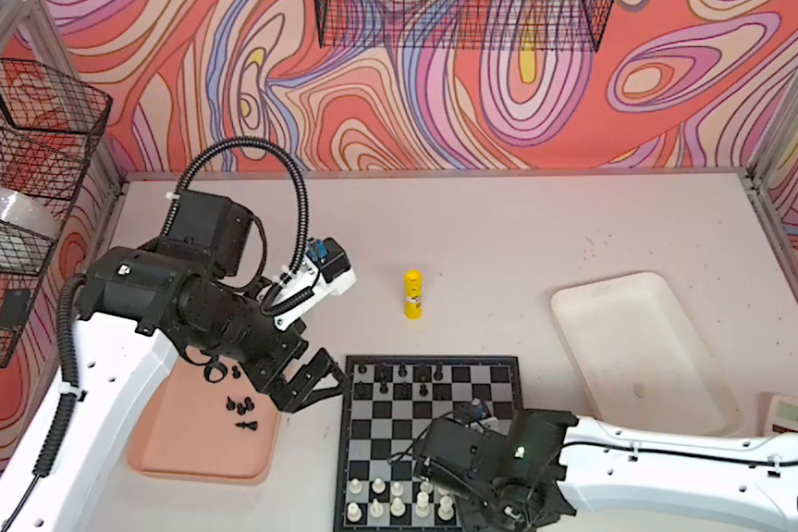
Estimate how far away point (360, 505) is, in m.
0.83
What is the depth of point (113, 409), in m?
0.45
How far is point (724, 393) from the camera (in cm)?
93.1
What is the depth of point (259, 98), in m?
1.15
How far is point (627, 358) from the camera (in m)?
0.99
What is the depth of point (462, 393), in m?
0.95
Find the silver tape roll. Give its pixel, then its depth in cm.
(12, 207), 74.8 cm
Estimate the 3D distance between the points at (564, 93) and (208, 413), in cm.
76.6
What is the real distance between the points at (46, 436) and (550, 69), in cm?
93.6
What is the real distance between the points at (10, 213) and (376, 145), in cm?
63.8
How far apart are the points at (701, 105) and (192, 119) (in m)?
0.89
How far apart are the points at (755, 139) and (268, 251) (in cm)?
100.0
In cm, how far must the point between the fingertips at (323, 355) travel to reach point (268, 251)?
15.7
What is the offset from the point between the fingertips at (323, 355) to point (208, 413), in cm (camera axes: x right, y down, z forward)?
-18.5, 11.5, 21.2
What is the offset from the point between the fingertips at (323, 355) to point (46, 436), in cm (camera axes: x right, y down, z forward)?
-13.9, 0.1, -29.3
